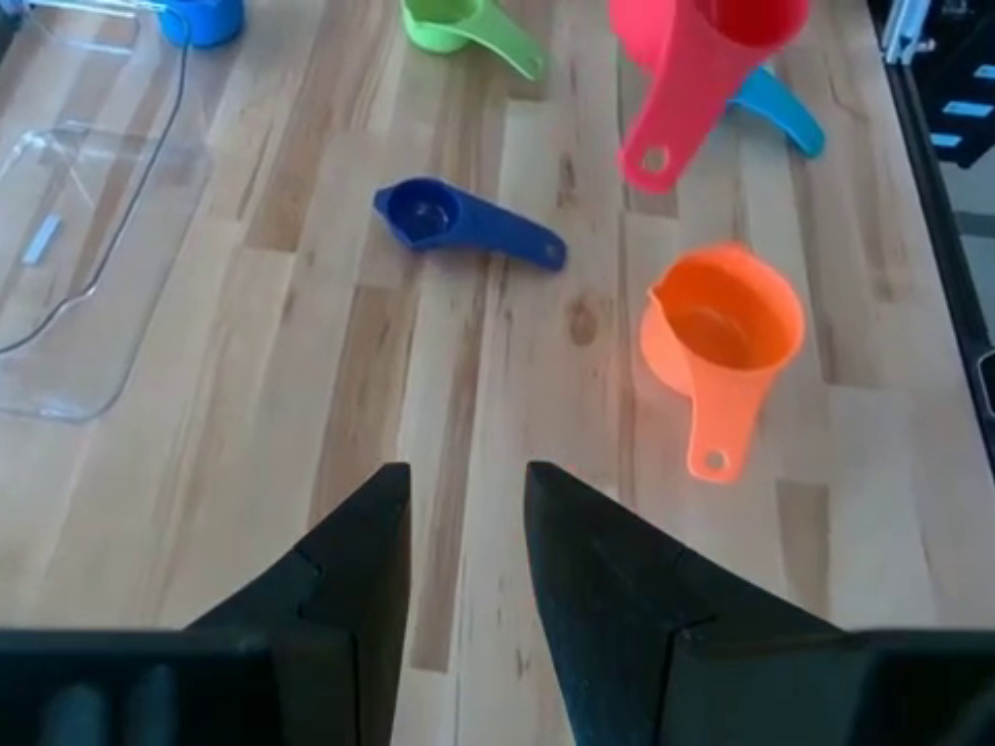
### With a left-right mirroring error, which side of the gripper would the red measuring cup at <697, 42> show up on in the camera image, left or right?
Left.

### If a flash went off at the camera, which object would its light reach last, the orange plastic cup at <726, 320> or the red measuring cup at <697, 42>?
The orange plastic cup.

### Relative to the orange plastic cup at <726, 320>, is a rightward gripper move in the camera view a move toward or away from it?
Toward.

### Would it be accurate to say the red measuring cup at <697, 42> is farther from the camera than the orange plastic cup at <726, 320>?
No.

